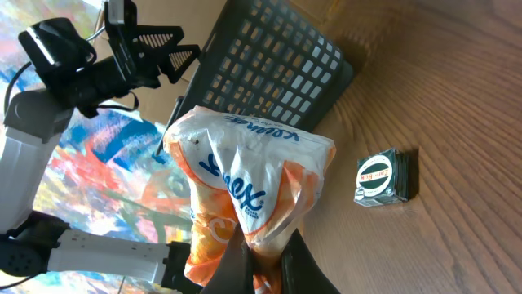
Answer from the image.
Pushing the orange-and-white packet at (253,162) to the grey basket at (274,74) moves it, in depth from the camera, farther
With the grey basket at (274,74) as the reference, the dark green Zam-Buk box at (381,189) lies to the right in the picture.
Left/right direction to push the orange-and-white packet at (253,162) to the dark green Zam-Buk box at (381,189): right.
